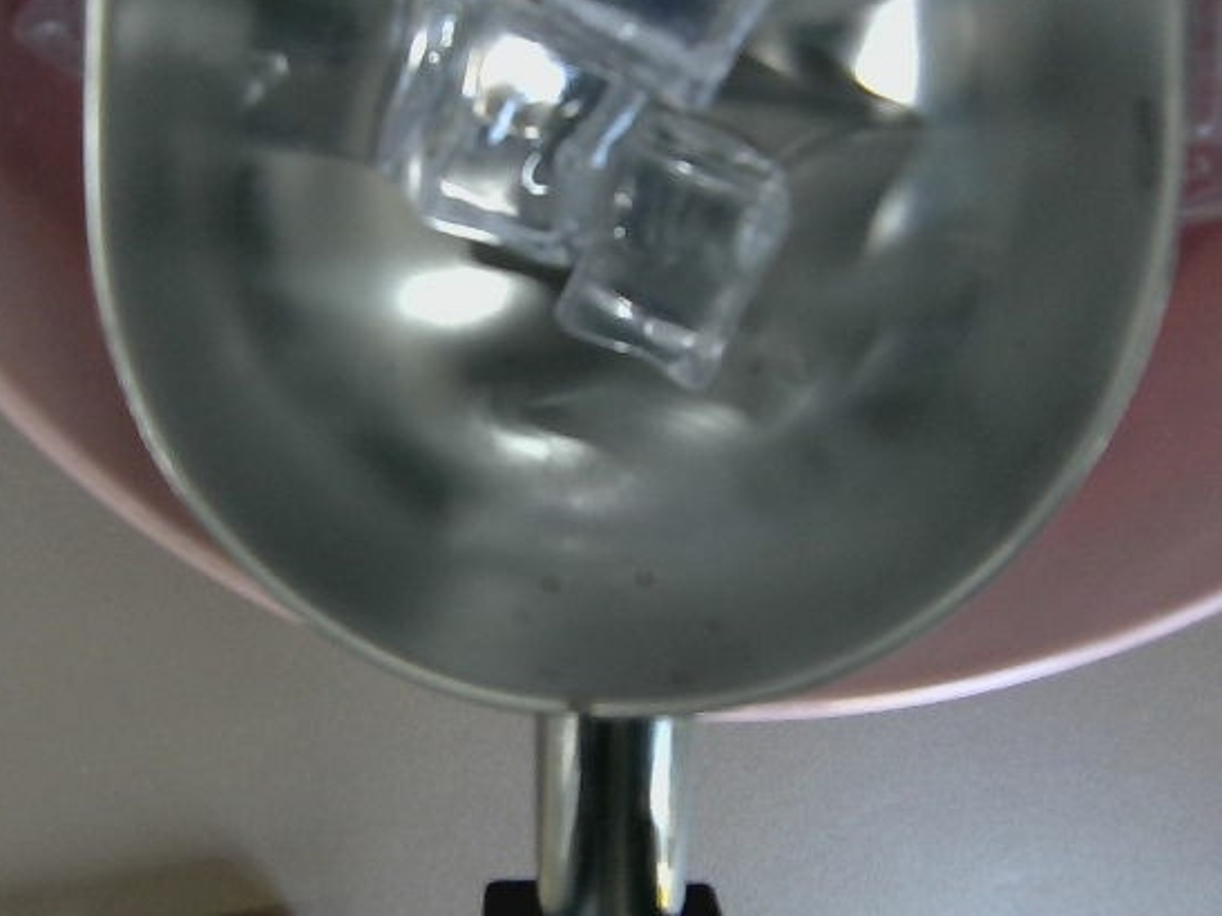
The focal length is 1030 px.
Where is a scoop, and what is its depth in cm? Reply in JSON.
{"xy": [568, 537], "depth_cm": 11.2}
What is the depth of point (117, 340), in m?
0.097
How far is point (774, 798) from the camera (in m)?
0.245
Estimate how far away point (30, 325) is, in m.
0.122
